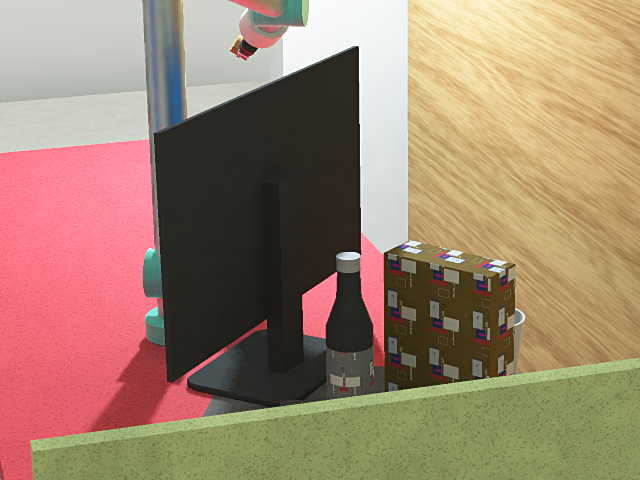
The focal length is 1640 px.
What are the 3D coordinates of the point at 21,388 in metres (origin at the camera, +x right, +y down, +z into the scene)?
(-0.404, 0.201, 2.225)

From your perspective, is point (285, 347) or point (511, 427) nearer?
point (511, 427)

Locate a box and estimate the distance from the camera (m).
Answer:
(446, 317), 2.079 m

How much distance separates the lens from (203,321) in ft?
6.790

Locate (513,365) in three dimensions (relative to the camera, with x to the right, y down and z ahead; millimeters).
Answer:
(248, 161, 2109)

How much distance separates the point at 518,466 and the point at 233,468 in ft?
0.812

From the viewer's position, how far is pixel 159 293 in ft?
7.677

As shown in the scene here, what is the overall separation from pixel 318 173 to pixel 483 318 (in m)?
0.374

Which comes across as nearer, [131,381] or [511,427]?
[511,427]

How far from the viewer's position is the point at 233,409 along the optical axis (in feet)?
7.047

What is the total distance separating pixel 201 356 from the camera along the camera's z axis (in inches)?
81.79

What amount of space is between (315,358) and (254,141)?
0.340 meters

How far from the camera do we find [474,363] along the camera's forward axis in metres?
2.072

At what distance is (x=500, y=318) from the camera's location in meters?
2.059

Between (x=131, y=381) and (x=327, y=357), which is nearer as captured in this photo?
(x=327, y=357)

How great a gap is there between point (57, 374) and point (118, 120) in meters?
3.772

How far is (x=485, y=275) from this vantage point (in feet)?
6.648

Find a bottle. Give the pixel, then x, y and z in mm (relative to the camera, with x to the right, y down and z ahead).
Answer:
(349,335), at (36, 117, 2019)

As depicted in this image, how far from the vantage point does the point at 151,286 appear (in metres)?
2.333
